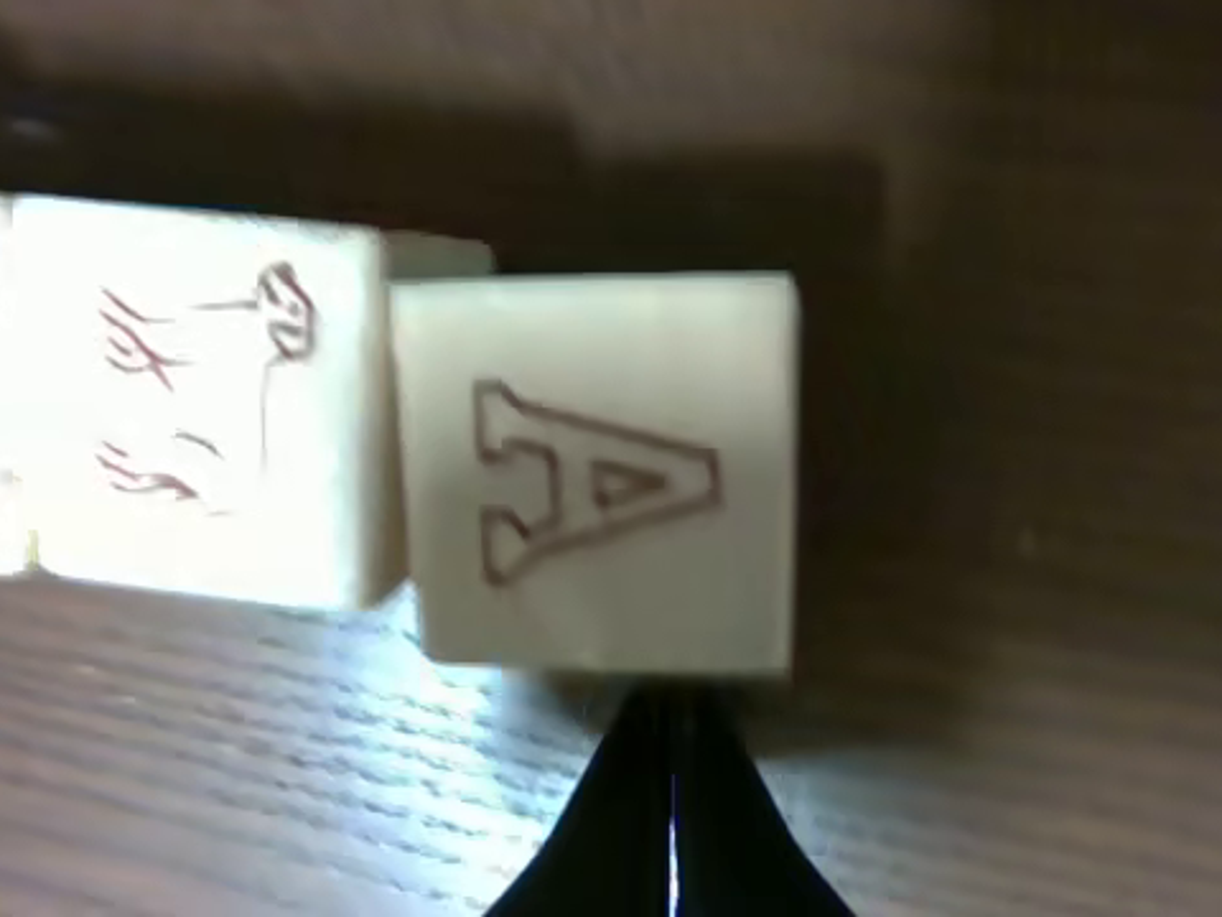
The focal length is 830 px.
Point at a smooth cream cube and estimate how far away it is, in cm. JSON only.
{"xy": [594, 385], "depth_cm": 6.3}
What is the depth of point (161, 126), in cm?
8.9
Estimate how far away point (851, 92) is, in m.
0.082
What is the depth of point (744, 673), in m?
0.068
